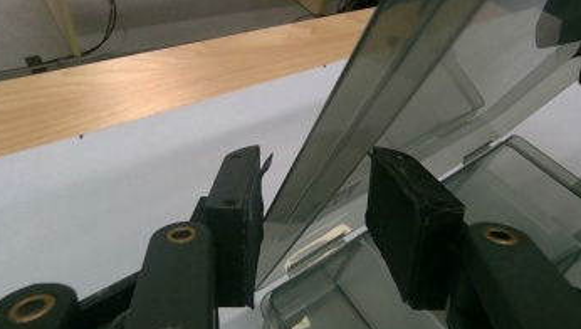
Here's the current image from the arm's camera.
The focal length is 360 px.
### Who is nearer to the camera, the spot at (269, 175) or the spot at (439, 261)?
the spot at (439, 261)

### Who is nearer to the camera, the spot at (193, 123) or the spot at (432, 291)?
the spot at (432, 291)

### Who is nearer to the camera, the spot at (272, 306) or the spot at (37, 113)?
the spot at (272, 306)

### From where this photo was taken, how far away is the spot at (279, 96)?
28.0 cm

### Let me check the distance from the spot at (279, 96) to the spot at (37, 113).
17.4 cm

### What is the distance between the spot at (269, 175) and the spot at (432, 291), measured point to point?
15.4 cm

